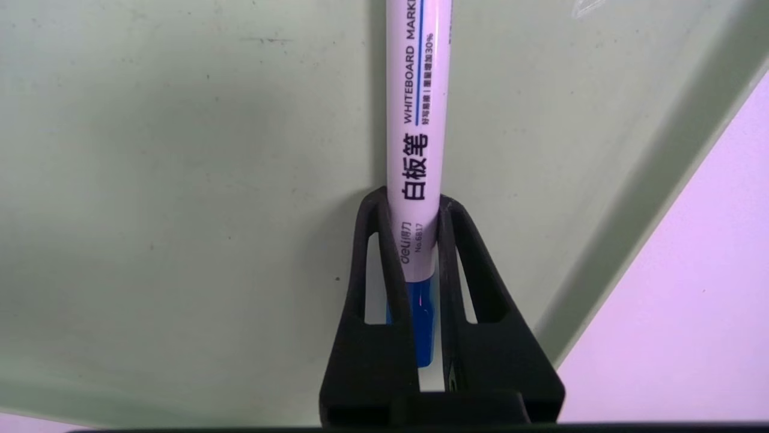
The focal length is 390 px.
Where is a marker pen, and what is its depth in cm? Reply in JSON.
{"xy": [417, 17], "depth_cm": 8.7}
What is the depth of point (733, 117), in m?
0.10
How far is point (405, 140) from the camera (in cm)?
9.7
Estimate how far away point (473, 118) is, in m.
0.11
